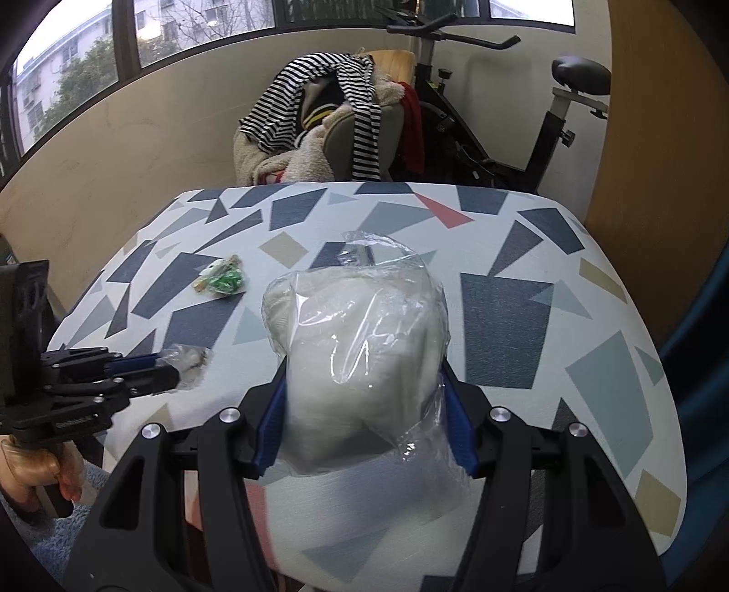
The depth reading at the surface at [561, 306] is 25.4 centimeters.
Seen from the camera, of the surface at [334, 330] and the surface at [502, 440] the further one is the surface at [334, 330].
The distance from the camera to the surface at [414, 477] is 16.1 centimeters.
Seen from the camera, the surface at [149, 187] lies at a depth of 86.1 centimeters.
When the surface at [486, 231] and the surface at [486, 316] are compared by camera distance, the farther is the surface at [486, 231].
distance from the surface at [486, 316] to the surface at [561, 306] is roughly 9.6 centimeters
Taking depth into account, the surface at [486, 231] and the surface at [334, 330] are 33.9 centimeters apart.
